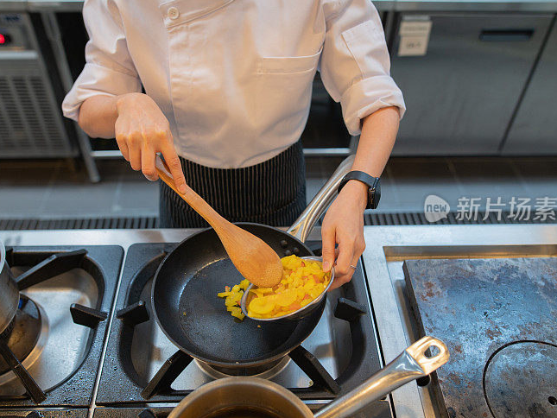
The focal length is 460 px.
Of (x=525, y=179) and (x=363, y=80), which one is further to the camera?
(x=525, y=179)

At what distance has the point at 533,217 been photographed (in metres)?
2.38

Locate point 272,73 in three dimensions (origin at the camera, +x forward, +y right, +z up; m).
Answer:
(1.08, -0.01, 0.32)

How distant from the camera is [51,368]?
884 millimetres

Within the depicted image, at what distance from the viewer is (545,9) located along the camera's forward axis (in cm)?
226

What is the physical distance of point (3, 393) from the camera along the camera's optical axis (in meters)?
0.85

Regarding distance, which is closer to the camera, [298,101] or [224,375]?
[224,375]

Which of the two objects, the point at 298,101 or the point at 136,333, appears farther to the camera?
the point at 298,101

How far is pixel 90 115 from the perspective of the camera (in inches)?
40.3

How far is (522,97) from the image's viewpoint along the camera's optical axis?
2.64 m

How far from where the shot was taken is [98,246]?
1045 mm

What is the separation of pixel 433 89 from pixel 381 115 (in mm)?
1666

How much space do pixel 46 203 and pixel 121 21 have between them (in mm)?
1931

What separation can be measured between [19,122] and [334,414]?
2.61 meters

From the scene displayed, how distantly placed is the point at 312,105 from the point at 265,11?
175cm

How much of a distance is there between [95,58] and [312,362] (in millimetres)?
833

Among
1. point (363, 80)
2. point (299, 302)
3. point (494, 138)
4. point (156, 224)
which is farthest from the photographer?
point (494, 138)

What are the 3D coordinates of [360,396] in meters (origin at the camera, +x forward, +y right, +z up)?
(0.64, 0.11, -0.26)

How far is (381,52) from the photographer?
3.60 ft

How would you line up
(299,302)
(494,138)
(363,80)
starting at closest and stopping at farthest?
(299,302) < (363,80) < (494,138)

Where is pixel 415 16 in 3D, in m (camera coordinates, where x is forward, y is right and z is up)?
(2.26, 0.67, 0.94)

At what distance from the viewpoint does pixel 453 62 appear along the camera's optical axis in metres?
2.46

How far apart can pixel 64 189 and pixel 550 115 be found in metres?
2.91
